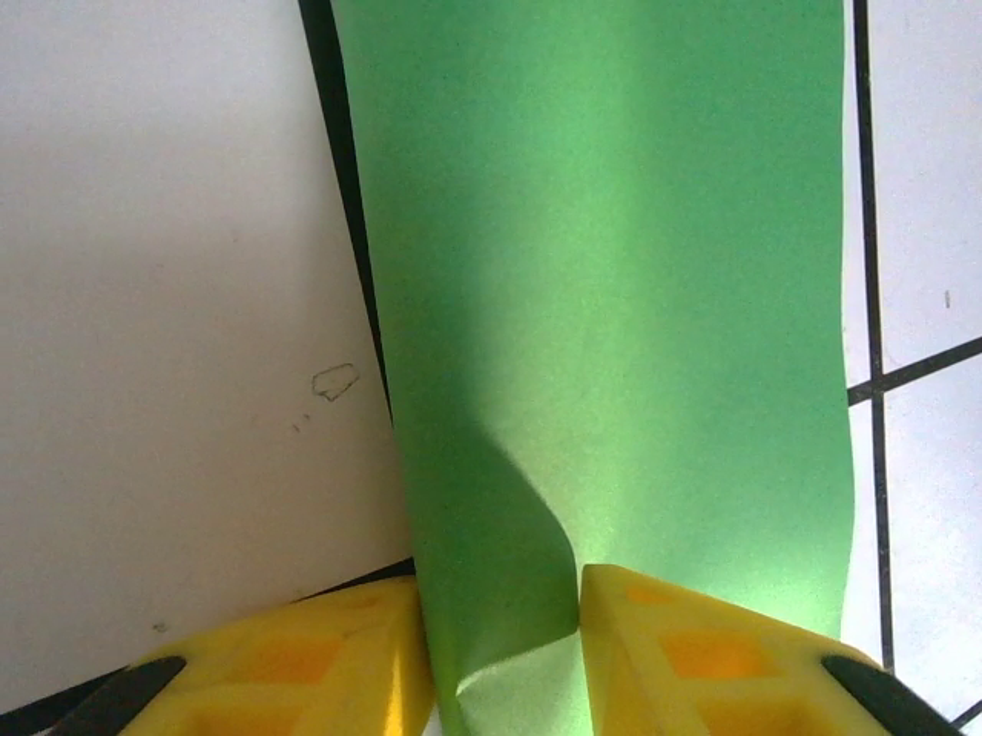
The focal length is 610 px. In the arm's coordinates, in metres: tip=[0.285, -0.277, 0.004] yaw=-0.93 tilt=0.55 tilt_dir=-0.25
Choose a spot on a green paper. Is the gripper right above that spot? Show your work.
Green paper: at (602, 183)
Going straight down, the gripper lands at: (497, 592)
Error right in the picture ≈ 0.017 m
Error up in the picture ≈ 0.062 m
Picture right, in the arm's axes = (cos(yaw), sin(yaw)) = (cos(-0.93), sin(-0.93)) = (0.598, -0.802)
Picture up, in the arm's axes = (-sin(yaw), cos(yaw)) = (0.802, 0.598)
Move = error right * picture right + error up * picture up = 0.017 * (0.598, -0.802) + 0.062 * (0.802, 0.598) = (0.060, 0.023) m
New position = tip + move = (0.285, -0.277) + (0.060, 0.023) = (0.345, -0.254) m
Distance to move = sqrt(0.060^2 + 0.023^2) = 0.064 m
Lined up (within 0.02 m)? 0.064 >= 0.02, so no
